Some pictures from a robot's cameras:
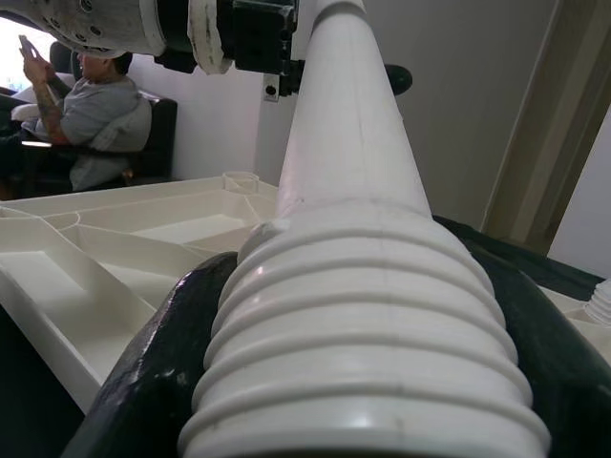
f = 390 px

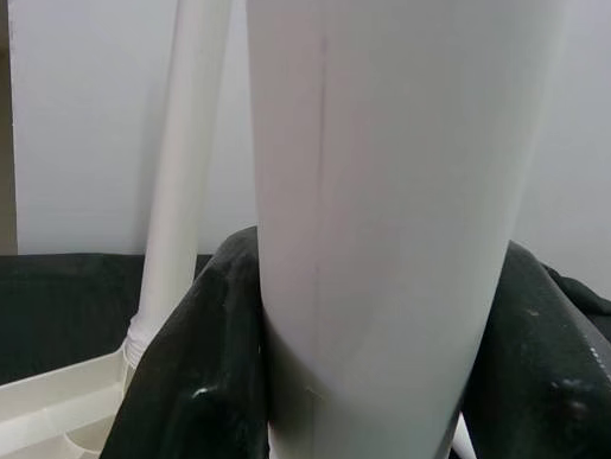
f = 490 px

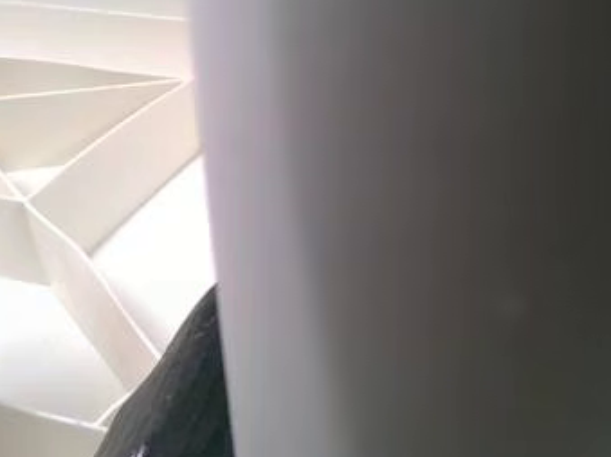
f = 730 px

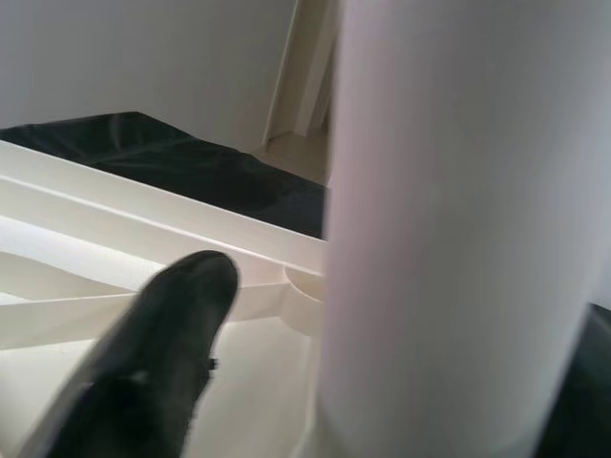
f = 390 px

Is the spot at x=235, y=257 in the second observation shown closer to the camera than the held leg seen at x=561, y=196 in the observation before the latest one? no
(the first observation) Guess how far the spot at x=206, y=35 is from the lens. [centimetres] ~19.2 centimetres
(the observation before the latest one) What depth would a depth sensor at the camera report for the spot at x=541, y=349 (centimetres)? ~5.8 centimetres
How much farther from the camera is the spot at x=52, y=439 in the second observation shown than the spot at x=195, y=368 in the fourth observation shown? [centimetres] 26.5 centimetres
